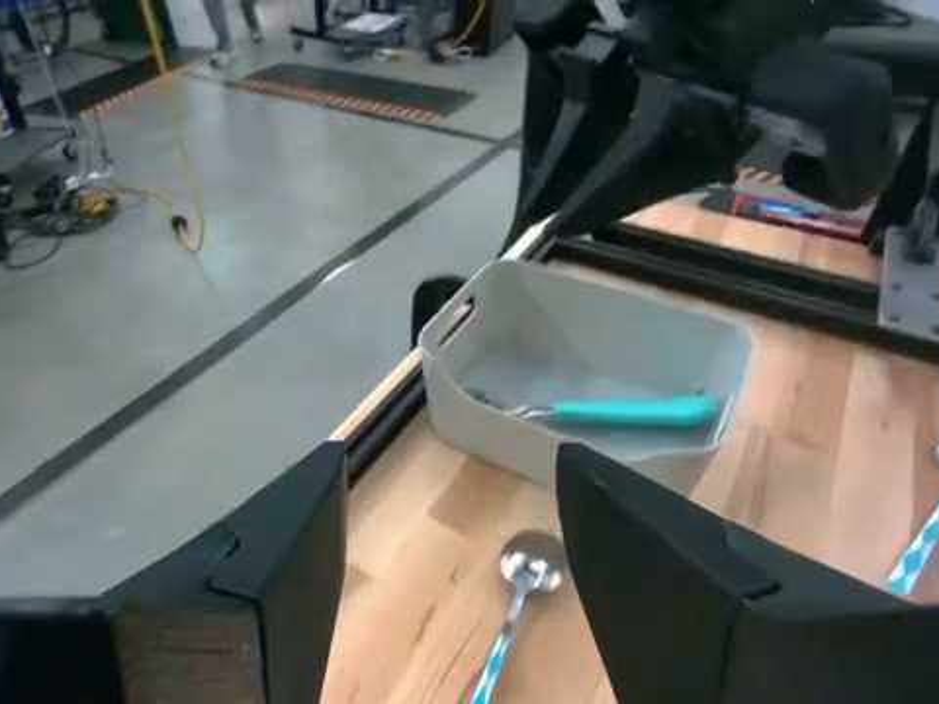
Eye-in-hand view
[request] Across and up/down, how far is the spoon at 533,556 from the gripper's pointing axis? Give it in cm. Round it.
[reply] Right: 7 centimeters / down: 19 centimeters
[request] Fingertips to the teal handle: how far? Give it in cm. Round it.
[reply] 37 centimeters
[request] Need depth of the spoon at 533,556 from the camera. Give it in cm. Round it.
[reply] 38 centimeters
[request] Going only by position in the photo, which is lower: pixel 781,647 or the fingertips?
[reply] Pixel 781,647
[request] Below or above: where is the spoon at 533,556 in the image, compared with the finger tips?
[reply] Below
